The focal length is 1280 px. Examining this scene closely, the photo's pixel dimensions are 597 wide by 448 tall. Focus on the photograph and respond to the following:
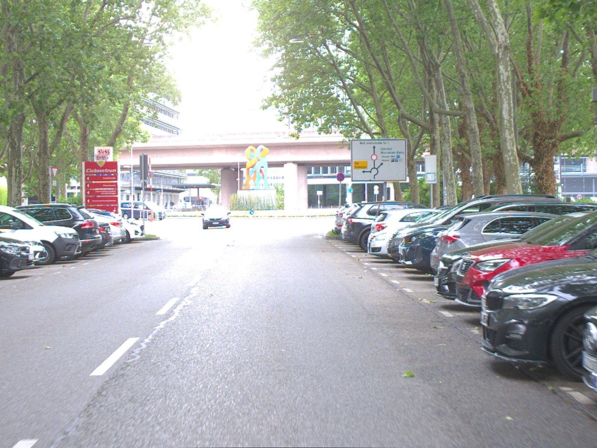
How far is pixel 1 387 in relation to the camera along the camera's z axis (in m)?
10.8

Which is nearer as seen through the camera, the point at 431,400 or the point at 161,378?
the point at 431,400

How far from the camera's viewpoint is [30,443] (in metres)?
8.17

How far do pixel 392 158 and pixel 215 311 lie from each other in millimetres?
39903

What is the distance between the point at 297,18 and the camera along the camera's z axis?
5842 cm

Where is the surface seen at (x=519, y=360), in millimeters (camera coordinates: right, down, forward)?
(1891, 1156, 10962)

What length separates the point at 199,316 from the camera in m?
17.3

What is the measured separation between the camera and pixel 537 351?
11006 mm

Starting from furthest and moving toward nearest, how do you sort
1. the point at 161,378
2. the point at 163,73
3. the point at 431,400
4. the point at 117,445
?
the point at 163,73 → the point at 161,378 → the point at 431,400 → the point at 117,445

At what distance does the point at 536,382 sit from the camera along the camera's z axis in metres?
11.0

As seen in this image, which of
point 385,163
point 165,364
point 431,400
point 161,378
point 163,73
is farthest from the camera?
point 163,73

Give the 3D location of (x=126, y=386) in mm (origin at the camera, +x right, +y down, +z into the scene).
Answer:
(-1425, 1343, 10587)

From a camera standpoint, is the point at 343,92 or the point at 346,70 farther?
the point at 343,92

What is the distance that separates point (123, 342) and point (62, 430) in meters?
5.45

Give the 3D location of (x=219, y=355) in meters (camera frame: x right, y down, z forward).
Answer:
(-0.79, 1.31, 12.74)

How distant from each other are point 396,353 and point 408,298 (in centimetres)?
754

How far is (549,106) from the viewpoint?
208ft

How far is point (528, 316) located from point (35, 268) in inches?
743

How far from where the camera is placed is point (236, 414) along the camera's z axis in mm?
9232

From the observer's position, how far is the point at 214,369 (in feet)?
38.7

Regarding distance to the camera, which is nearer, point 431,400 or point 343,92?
point 431,400

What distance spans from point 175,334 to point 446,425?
6.59m

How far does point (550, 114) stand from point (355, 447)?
61.3 meters
